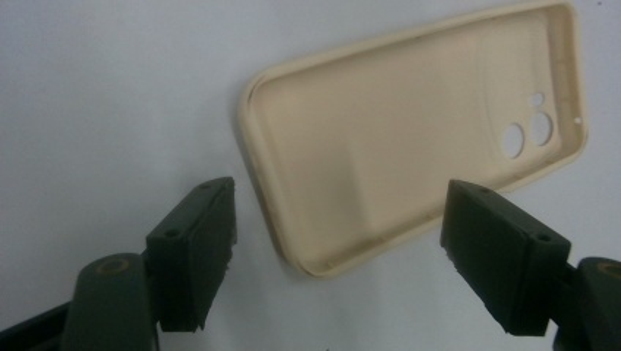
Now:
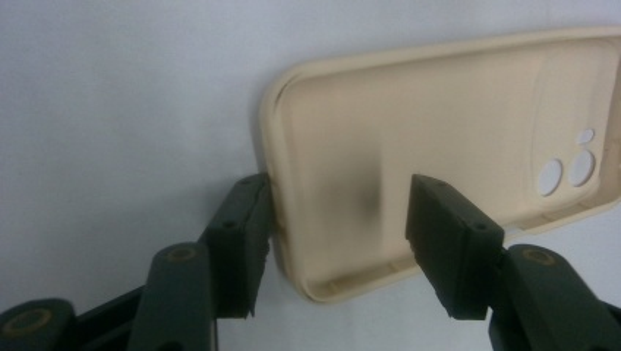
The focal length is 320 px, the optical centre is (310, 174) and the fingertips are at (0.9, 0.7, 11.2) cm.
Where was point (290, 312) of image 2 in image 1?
[292, 290]
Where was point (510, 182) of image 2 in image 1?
[476, 149]
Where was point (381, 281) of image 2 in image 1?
[374, 252]
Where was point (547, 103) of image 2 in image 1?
[492, 75]
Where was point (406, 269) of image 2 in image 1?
[393, 239]
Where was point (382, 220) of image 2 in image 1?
[364, 199]
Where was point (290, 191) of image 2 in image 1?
[275, 178]
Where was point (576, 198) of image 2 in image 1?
[543, 156]
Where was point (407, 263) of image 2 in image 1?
[396, 234]
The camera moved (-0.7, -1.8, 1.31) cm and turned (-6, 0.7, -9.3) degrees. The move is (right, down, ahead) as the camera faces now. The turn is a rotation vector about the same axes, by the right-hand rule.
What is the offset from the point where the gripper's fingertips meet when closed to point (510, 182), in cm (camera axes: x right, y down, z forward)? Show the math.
In image 1: (476, 149)
Lens distortion: small
Without the rotation = (476, 149) rotated by (6, -0.7, 9.3) degrees = (477, 142)
Parallax in y = 142 − 182 = -40 px
Pixels from centre = 142 − 174 = -32 px
Depth = (focal length × move down − pixels from centre × move ahead) / parallax = (320 × (-1.8) − (-32) × 1.31) / (-40) = (-576 − (-41.92)) / (-40) = -534.08 / (-40) = 13.4 cm
Right of the camera = (x − centre x) × depth / focal length = (510 − 310) × 13.4 / 320 = 8.4 cm
Down from the camera = (y − centre y) × depth / focal length = (182 − 174) × 13.4 / 320 = 0.3 cm
From the fingertips = (right, down, depth) − fingertips = (8.4, 0.3, 13.4) − (0.9, 0.7, 11.2) = (7.5, -0.4, 2.2) cm
Between the fingers? no
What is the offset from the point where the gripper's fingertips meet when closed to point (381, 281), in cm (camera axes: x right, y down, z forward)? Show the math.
In image 1: (374, 252)
Lens distortion: small
Without the rotation = (374, 252) rotated by (6, -0.7, 9.3) degrees = (358, 226)
Parallax in y = 226 − 281 = -55 px
Pixels from centre = 226 − 174 = 52 px
Depth = (focal length × move down − pixels from centre × move ahead) / parallax = (320 × (-1.8) − 52 × 1.31) / (-55) = (-576 − 68.12) / (-55) = -644.12 / (-55) = 11.7 cm
Right of the camera = (x − centre x) × depth / focal length = (381 − 310) × 11.7 / 320 = 2.6 cm
Down from the camera = (y − centre y) × depth / focal length = (281 − 174) × 11.7 / 320 = 3.9 cm
From the fingertips = (right, down, depth) − fingertips = (2.6, 3.9, 11.7) − (0.9, 0.7, 11.2) = (1.7, 3.2, 0.5) cm
Between the fingers? no
